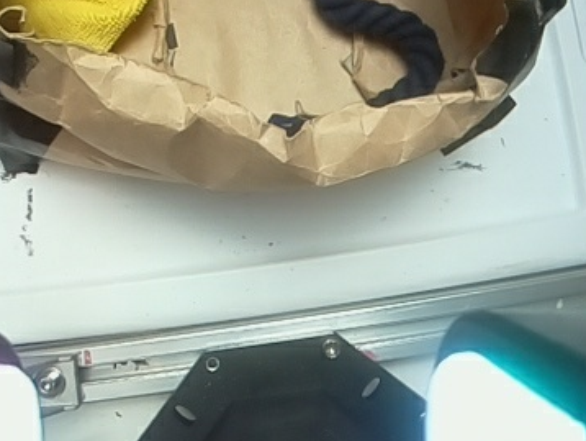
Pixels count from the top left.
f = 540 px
### How far does the surface at column 128, row 386 lie from the point of view of this shot? In metres, please.
0.288 m

### Let me know the depth of the surface at column 550, row 50. In metres, please.
0.324 m

### Roughly how far is the surface at column 550, row 50 from the surface at column 128, row 386 in the actual scene? In metres, please.
0.307 m

### Find the distance between the surface at column 357, row 292 and the camera. In metres, please.
0.307 m

